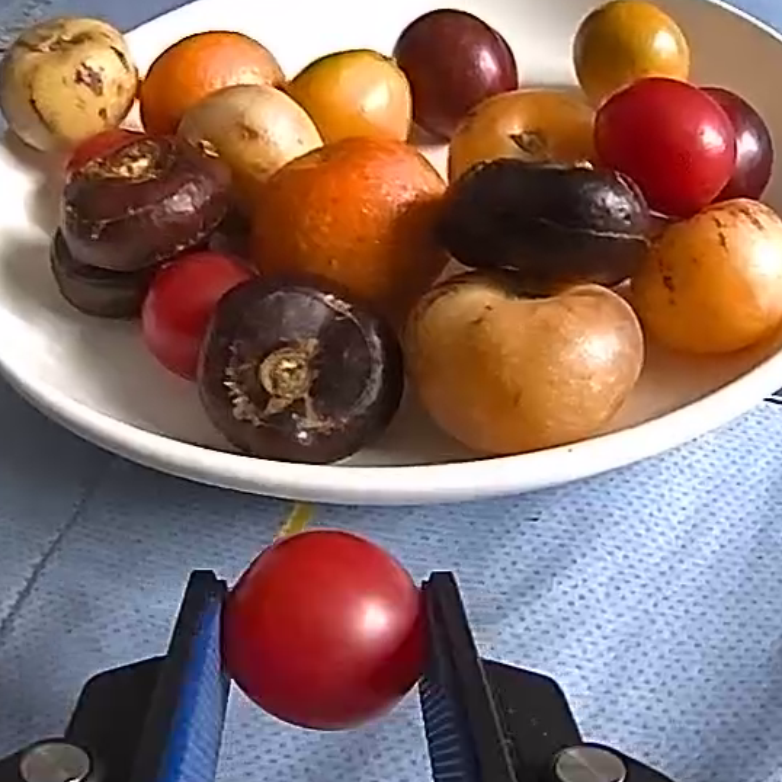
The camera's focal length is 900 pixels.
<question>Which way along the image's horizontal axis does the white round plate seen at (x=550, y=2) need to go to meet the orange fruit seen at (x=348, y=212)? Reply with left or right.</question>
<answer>left</answer>
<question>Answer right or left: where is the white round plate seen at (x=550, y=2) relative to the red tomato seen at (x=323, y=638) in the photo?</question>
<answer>right</answer>
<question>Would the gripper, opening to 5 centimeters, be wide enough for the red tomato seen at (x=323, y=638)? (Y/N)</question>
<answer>Y</answer>
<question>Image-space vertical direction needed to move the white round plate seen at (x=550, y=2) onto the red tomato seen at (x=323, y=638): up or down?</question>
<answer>down</answer>
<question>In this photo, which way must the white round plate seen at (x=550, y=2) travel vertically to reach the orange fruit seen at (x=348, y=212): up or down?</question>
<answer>down</answer>
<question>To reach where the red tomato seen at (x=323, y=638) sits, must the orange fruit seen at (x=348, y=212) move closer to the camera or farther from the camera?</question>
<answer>closer</answer>
